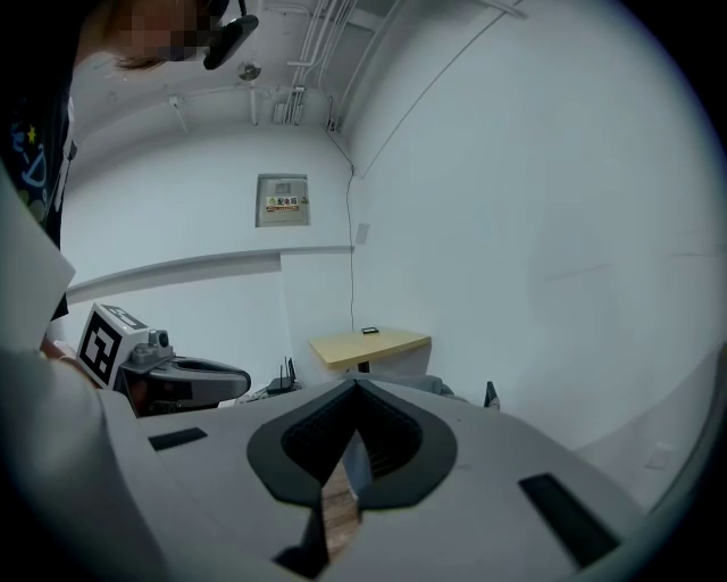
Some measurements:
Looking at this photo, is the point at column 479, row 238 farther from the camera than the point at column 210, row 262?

No.

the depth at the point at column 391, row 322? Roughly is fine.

About 1.3 m.

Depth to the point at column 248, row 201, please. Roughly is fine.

About 1.2 m.

